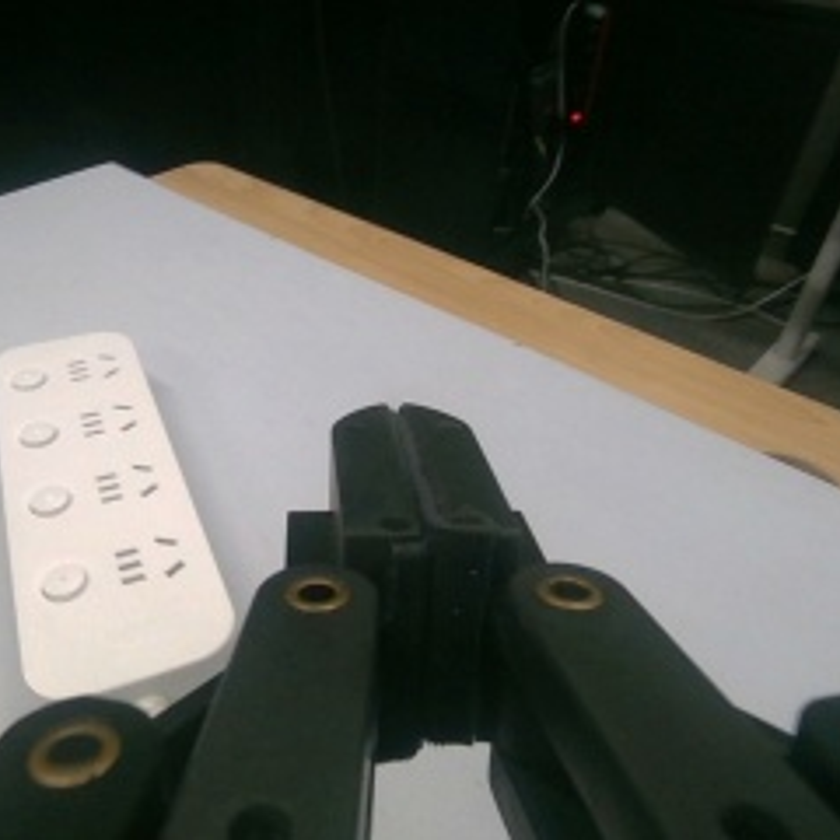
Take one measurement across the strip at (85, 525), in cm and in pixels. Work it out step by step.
Real size ≈ 7.1 cm
Edge pixels: (7, 536), (198, 511)
Size in the image = √((198 - 7)² + (536 - 511)²) = 193 px
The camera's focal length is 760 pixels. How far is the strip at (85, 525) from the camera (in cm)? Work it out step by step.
Distance from the camera = focal length · real size / size in the image = 760 · 7.1 / 193 = 28.0 cm
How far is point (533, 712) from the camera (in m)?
0.064
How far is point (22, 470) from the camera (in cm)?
30.9
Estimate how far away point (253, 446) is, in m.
0.371
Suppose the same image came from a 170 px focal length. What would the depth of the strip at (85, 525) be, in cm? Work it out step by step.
Distance from the camera = focal length · real size / size in the image = 170 · 7.1 / 193 = 6.3 cm
